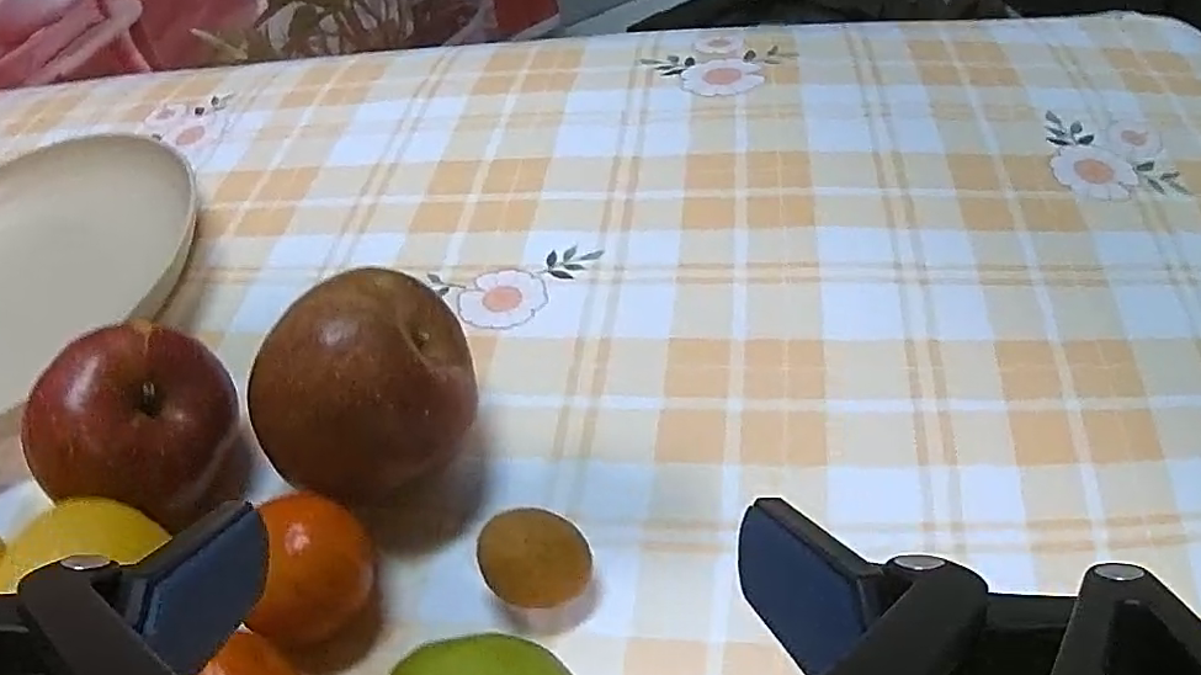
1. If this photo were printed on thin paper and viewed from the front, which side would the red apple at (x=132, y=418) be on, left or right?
left
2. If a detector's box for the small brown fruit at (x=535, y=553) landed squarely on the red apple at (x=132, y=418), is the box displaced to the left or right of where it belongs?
left
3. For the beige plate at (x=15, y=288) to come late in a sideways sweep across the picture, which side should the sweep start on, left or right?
right
